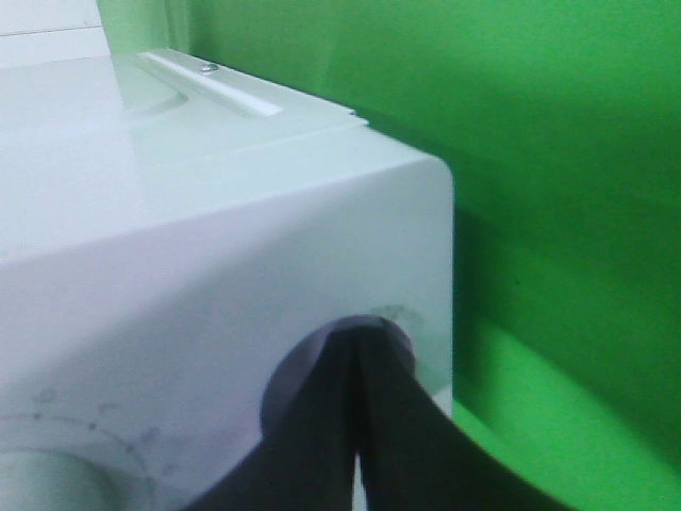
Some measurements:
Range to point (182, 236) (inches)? Around 3.3 inches.
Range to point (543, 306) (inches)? Around 4.5 inches.
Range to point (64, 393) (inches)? Around 3.3 inches.
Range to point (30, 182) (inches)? Around 4.1 inches.
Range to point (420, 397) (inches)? Around 3.3 inches.
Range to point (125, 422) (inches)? Around 3.5 inches.
